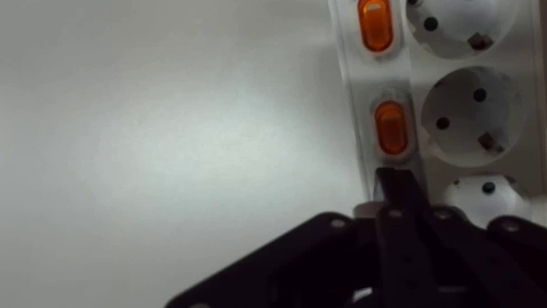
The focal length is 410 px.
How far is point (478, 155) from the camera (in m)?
0.174
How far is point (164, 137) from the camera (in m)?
0.219
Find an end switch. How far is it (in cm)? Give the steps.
Position in the image: (375, 22)
Edges: (359, 24), (392, 19)
Apparent span = sqrt((392 - 359)^2 + (24 - 19)^2) = 33 px
Real span ≈ 1.2 cm
Depth = focal length * real span / apparent span = 410 * 1.2 / 33 = 14.9 cm
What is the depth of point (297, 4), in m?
0.193
